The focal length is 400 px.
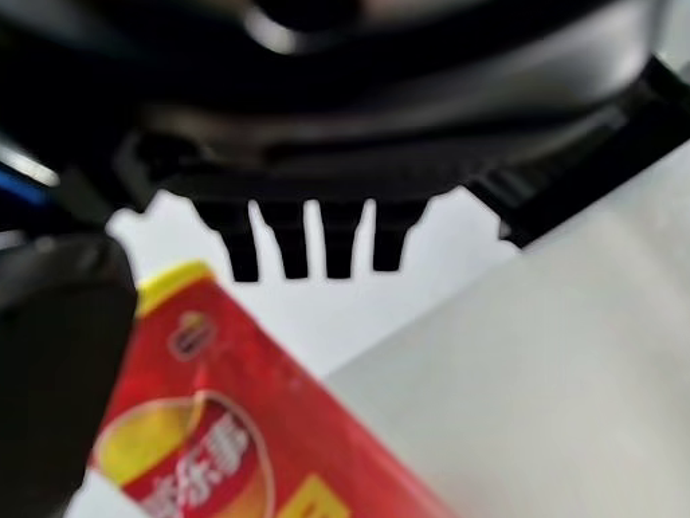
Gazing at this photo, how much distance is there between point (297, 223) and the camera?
0.134 m

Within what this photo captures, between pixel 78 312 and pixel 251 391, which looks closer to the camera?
pixel 78 312

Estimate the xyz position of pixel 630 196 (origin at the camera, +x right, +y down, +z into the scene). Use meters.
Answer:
(0.267, -0.058, 0.399)

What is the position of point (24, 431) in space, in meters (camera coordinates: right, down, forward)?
(-0.048, 0.026, 0.057)

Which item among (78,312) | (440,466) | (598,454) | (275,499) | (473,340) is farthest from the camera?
(473,340)

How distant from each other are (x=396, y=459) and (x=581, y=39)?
114 mm

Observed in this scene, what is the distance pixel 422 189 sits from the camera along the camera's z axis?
0.084 meters

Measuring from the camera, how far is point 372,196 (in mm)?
89

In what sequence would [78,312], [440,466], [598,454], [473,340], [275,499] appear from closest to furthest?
1. [78,312]
2. [275,499]
3. [598,454]
4. [440,466]
5. [473,340]

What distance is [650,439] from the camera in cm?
19.0

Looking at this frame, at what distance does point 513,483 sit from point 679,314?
0.135 m

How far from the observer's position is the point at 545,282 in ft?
1.359

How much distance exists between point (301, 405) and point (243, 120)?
8.9 centimetres

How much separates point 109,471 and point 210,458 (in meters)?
0.032

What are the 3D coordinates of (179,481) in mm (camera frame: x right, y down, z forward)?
(-46, 62, 107)

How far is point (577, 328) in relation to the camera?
307 mm

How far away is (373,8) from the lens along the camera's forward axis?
4.6cm

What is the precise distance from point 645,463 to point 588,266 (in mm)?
216

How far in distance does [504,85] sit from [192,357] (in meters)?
0.102

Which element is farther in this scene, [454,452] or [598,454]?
[454,452]

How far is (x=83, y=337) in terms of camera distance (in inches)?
2.32

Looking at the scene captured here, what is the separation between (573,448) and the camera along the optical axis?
223 millimetres

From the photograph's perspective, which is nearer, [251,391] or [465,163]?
[465,163]
